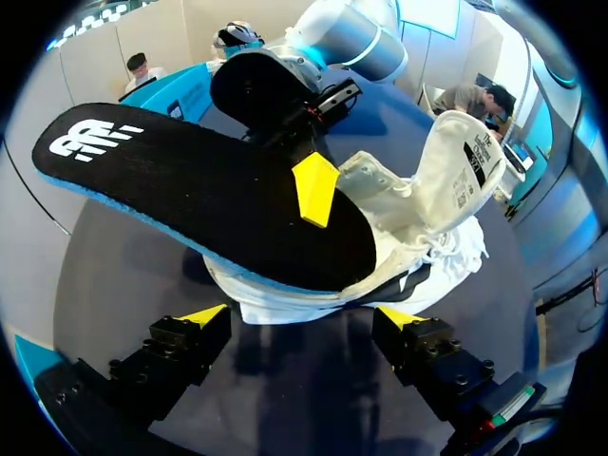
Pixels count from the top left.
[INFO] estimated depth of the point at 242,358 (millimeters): 159
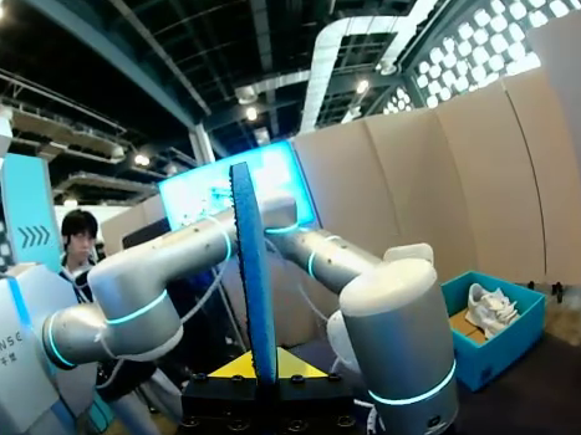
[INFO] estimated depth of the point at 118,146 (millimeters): 4242
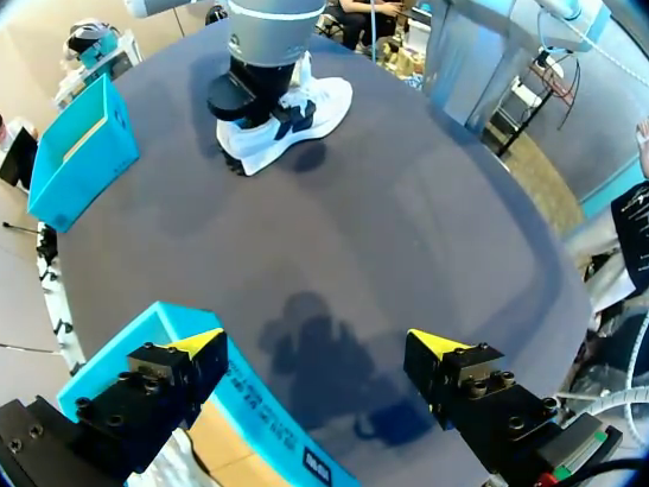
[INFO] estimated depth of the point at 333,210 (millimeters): 402
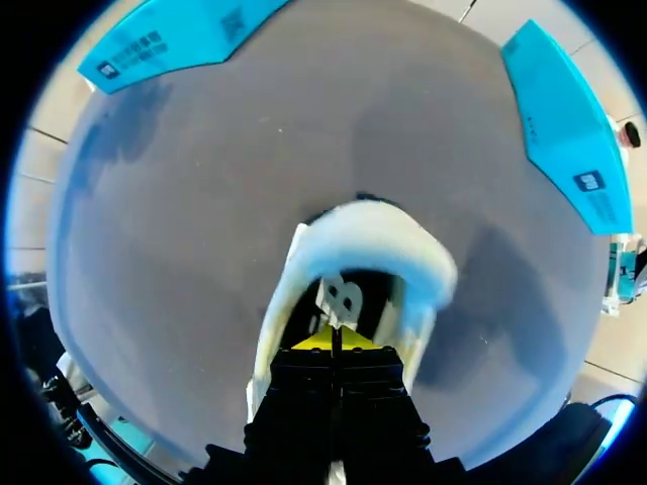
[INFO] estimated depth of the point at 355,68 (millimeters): 166
